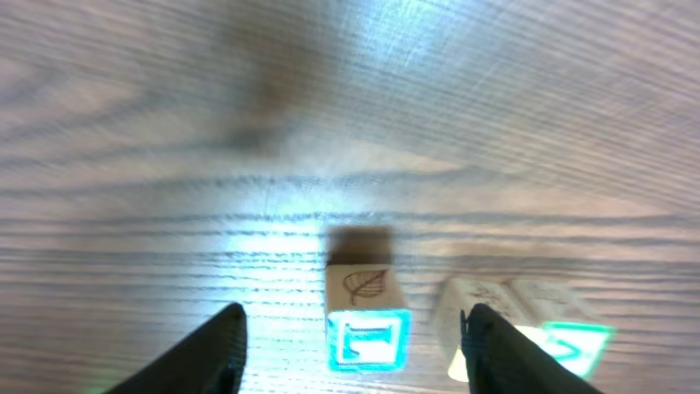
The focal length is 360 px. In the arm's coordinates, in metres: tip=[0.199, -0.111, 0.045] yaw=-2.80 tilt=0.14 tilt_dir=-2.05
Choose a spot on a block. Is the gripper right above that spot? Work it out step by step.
Block: at (368, 313)
Where the gripper would land: (335, 231)
Offset right in the image ≈ 0.010 m
Offset up in the image ≈ -0.019 m
Image right, in the arm's axes = (cos(yaw), sin(yaw)) = (cos(-2.80), sin(-2.80)) = (-0.942, -0.335)
Image up, in the arm's axes = (-sin(yaw), cos(yaw)) = (0.335, -0.942)
Move = offset right × image right + offset up × image up = 0.010 × (-0.942, -0.335) + (-0.019) × (0.335, -0.942) = (-0.016, 0.015) m
Goal = tip + move = (0.199, -0.111) + (-0.016, 0.015) = (0.183, -0.096) m
Length of the move = √((-0.016)² + 0.015²) = 0.022 m
Lined up (within 0.02 m)? 0.022 ≥ 0.02, so no
